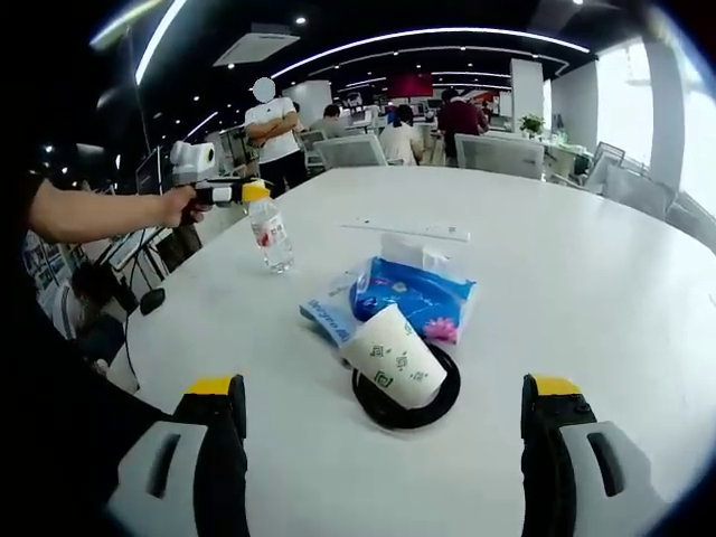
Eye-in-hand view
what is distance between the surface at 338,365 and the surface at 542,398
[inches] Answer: About 9.4 in.
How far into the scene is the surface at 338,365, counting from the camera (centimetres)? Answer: About 26.8 cm.
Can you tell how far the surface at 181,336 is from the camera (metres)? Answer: About 0.321 m.
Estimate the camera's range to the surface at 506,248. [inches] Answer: About 16.4 in.
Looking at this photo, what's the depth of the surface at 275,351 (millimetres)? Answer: About 292 mm.
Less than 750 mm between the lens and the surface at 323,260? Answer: Yes.
